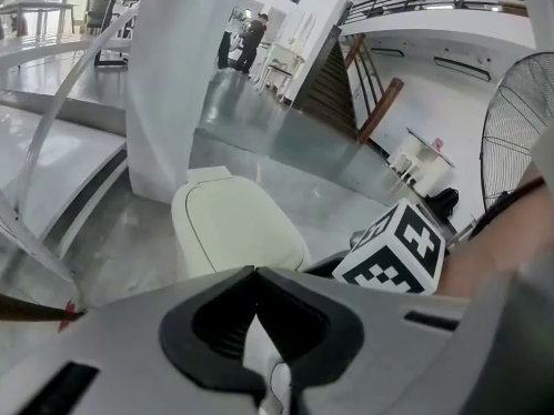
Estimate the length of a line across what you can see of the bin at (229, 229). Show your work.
Real size ≈ 23.3 cm
Edge pixels: (172, 224), (287, 215)
Size in pixels = √((287 - 172)² + (224 - 215)²) = 115 px
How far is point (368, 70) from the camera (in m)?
2.82
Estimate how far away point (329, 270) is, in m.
0.23
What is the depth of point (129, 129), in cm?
49.6
